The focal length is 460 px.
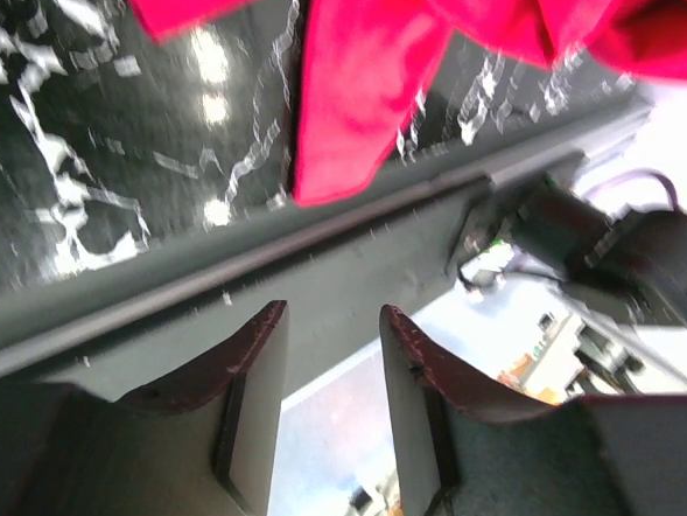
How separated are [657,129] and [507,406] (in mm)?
640

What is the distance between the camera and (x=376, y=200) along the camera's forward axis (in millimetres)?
269

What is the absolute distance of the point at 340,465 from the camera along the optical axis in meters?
0.50

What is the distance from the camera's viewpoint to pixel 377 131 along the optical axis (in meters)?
0.20

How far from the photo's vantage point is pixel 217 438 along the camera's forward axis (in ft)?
0.21

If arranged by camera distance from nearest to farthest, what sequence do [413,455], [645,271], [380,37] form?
1. [413,455]
2. [380,37]
3. [645,271]

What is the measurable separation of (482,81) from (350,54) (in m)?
0.12

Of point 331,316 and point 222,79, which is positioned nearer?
point 222,79

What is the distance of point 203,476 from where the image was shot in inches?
2.36

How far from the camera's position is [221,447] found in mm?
67

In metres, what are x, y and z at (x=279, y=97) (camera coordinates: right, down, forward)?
(-0.023, -0.059, 0.165)

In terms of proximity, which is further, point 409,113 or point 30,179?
point 409,113

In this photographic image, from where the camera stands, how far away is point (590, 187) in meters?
0.53

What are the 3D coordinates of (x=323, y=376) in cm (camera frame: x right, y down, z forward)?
(-1.4, 8.5, 32.8)

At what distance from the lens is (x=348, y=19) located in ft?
0.51

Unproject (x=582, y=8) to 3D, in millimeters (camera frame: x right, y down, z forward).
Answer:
(87, -90, 163)

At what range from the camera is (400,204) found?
284 millimetres

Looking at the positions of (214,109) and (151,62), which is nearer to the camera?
(151,62)

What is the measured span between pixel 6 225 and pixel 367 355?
11.01 inches

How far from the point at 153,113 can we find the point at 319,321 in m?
0.17

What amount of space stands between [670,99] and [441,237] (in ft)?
1.39

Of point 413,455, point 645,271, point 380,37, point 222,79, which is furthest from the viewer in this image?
point 645,271

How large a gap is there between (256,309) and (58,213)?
10.9 cm
